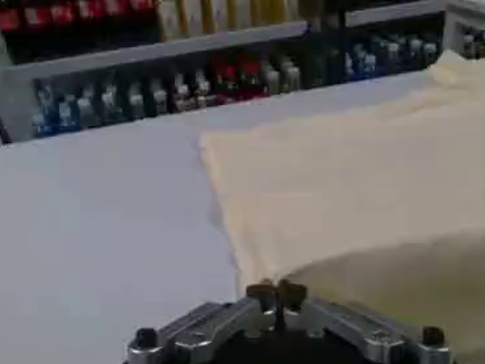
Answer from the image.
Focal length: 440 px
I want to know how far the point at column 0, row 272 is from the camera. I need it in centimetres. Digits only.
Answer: 34.9
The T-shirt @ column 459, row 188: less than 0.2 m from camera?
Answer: No
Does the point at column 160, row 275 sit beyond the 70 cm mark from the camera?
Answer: No
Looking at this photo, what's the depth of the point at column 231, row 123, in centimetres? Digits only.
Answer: 54.7
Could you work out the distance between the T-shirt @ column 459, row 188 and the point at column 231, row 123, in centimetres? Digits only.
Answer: 27.6
